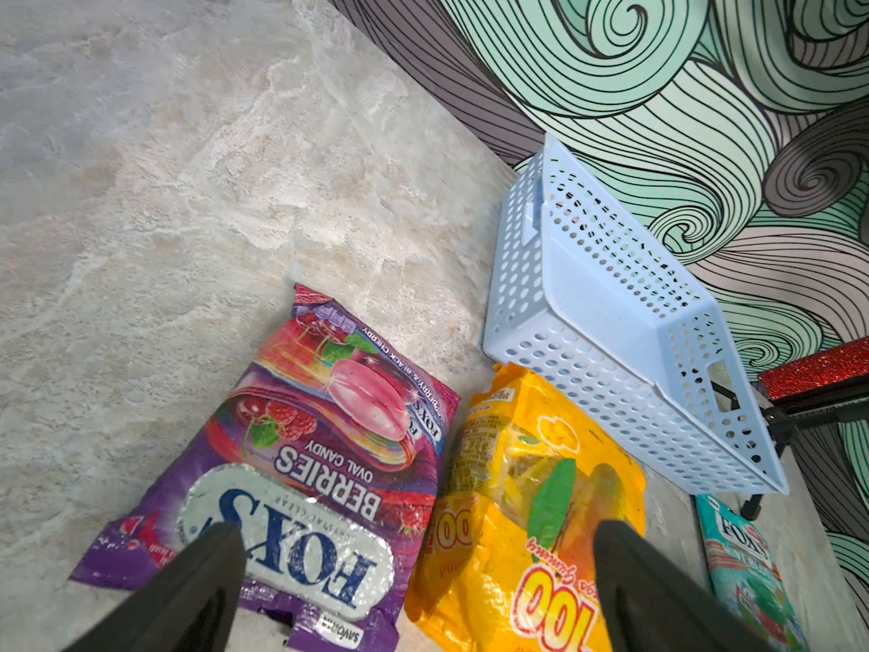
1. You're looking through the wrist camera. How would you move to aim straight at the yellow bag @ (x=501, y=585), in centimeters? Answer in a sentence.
The alignment correction needed for the yellow bag in the gripper's frame is 4.2 cm to the right and 9.8 cm down.
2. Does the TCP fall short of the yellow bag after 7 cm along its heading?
no
